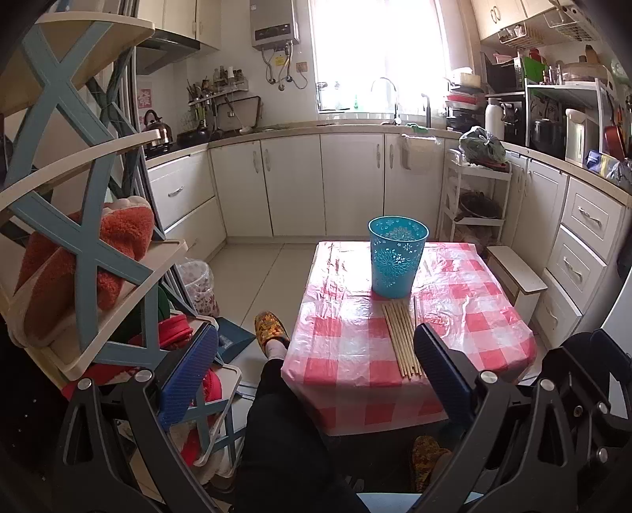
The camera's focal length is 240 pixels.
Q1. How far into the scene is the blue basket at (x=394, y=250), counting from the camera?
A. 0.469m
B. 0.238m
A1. A

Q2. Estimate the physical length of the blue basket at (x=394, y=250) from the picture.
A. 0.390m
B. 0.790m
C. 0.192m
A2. C

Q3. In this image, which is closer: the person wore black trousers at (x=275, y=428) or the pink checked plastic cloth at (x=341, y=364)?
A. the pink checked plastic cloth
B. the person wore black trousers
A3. B

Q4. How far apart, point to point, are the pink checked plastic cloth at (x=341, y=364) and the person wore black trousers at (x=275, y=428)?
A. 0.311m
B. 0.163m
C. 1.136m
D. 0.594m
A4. B

